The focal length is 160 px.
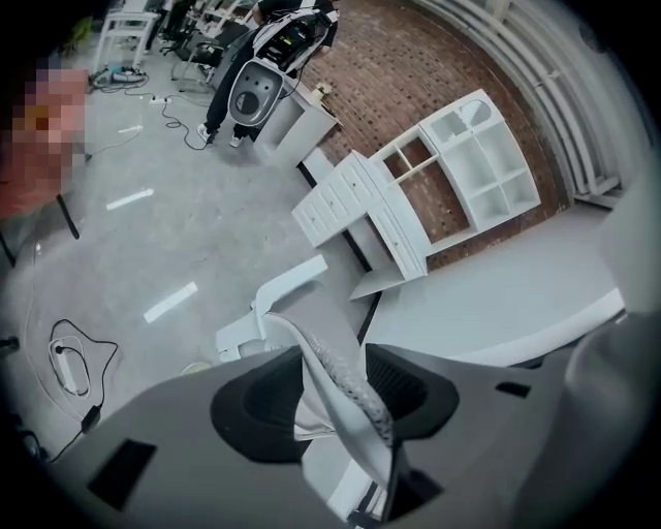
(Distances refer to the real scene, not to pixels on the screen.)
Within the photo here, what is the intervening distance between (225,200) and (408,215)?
1.535 m

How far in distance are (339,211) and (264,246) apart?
596 millimetres

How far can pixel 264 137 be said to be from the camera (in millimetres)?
1220

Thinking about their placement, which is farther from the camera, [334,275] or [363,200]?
[334,275]

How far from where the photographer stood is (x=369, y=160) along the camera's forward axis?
1142 millimetres

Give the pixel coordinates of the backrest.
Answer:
(328,371)

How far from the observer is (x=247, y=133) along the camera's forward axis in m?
1.082

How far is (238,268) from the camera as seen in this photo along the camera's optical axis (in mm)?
844

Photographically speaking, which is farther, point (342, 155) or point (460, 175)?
point (342, 155)

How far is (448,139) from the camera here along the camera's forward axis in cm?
80.3

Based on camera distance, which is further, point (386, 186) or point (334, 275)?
point (334, 275)

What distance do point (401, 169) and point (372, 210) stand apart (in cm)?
74.1

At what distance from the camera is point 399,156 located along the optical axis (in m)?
1.248

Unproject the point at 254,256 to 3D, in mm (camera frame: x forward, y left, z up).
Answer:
(948, 506, 68)

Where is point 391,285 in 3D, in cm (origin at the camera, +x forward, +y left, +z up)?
(119.6, -47.0, -14.7)

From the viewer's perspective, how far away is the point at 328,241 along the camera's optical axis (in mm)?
1599

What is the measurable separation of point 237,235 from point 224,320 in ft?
1.756

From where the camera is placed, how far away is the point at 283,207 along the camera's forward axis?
1.296 meters
